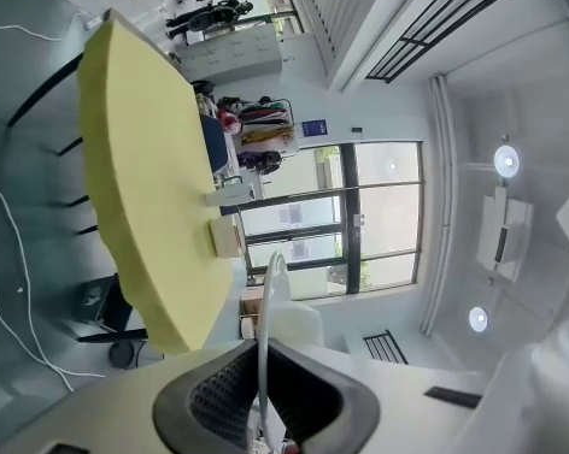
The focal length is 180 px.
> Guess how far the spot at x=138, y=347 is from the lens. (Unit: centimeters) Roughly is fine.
about 72cm
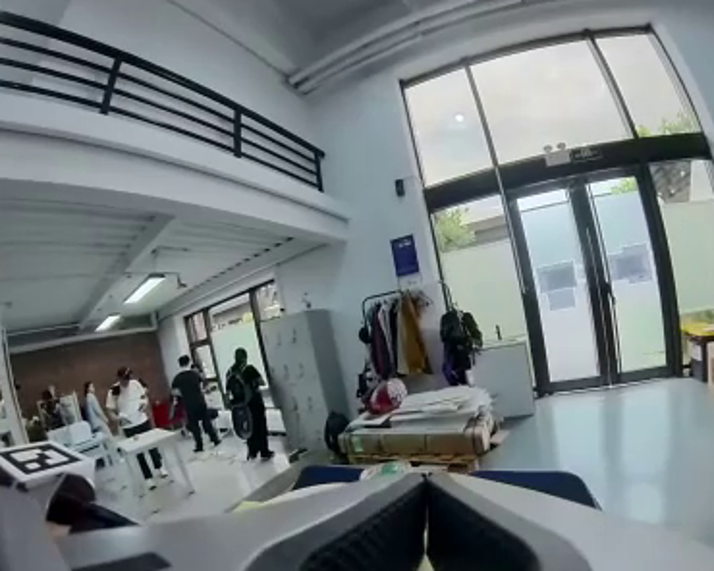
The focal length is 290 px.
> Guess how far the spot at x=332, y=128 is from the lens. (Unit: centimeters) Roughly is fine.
about 408cm
